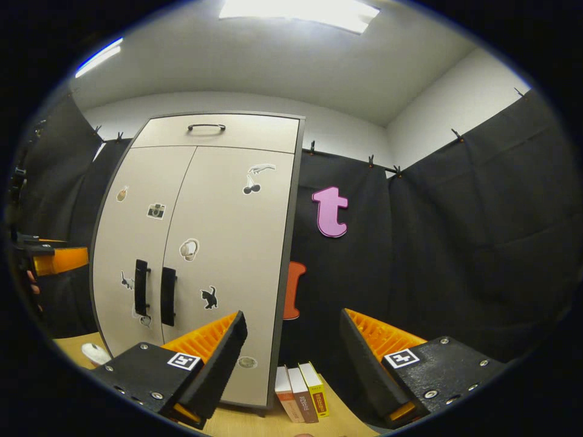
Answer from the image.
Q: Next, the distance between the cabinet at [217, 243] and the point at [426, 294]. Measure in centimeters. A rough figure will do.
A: approximately 73 cm
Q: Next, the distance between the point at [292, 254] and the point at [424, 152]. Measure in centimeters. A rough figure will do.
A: approximately 149 cm
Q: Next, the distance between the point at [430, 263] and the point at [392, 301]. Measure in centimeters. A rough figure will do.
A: approximately 26 cm
